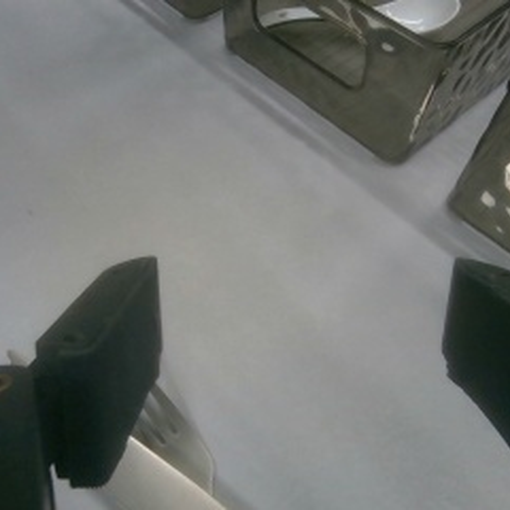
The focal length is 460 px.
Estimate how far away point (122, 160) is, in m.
0.259
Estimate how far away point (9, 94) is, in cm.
28.3
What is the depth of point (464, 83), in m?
0.244
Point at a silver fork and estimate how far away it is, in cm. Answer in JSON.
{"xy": [166, 432], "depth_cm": 18.2}
